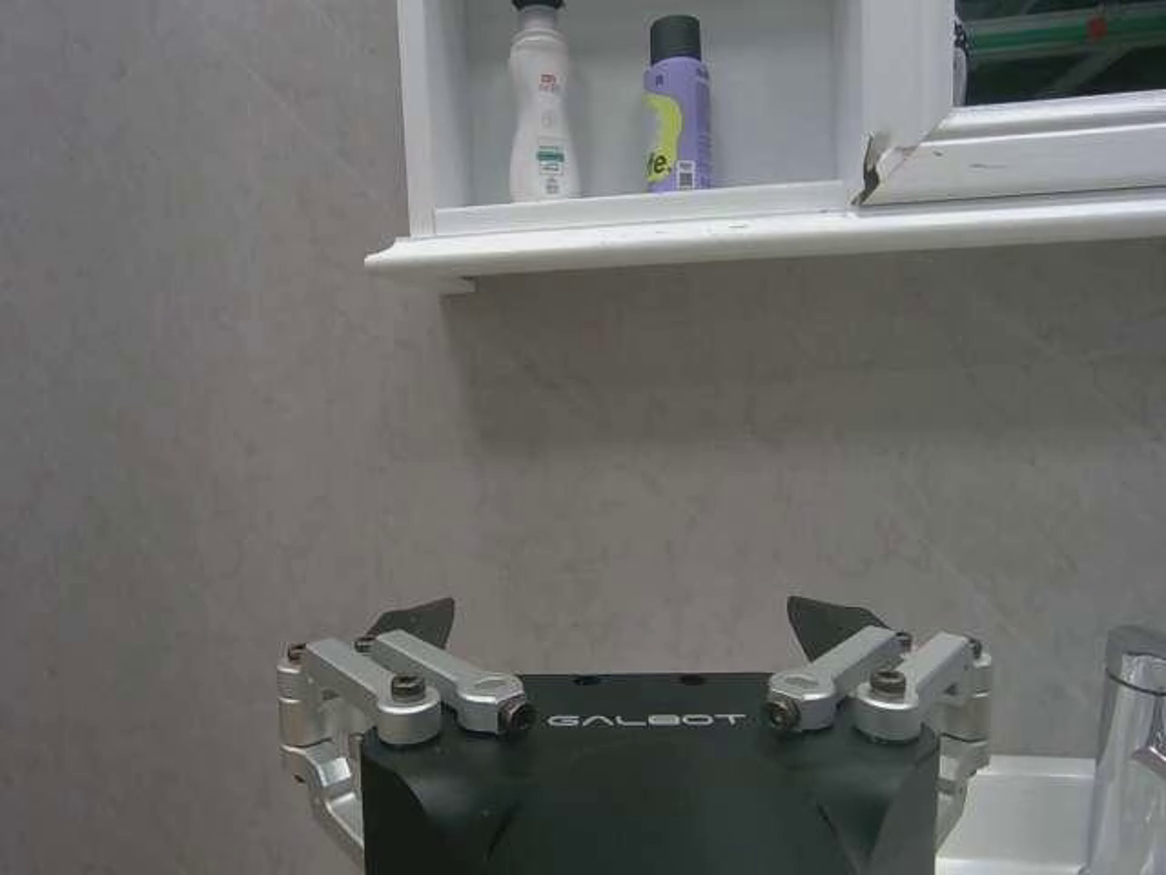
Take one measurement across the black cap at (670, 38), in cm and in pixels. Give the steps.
Actual size ≈ 3.3 cm
Edge pixels: (652, 40), (701, 36)
Size in the image = √((701 − 652)² + (40 − 36)²) = 49 px
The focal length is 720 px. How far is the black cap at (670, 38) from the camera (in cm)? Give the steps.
Depth = focal length × actual size ÷ size in the image = 720 × 3.3 ÷ 49 = 48.5 cm
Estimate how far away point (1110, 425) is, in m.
0.498
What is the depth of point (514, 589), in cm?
57.2
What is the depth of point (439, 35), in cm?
47.3
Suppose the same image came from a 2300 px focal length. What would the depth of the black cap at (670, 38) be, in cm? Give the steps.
Depth = focal length × actual size ÷ size in the image = 2300 × 3.3 ÷ 49 = 154.9 cm
